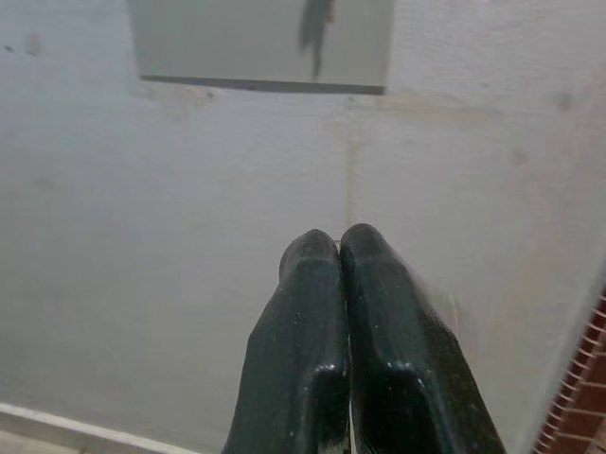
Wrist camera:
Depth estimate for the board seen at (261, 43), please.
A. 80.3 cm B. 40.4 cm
B
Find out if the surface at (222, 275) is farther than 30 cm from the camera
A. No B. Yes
B
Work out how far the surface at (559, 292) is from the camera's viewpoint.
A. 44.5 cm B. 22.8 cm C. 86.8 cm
A
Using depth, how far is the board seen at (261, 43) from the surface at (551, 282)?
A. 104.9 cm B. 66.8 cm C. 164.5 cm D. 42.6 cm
D
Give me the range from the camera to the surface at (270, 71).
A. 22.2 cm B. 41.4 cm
B
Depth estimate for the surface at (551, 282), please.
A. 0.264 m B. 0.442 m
B
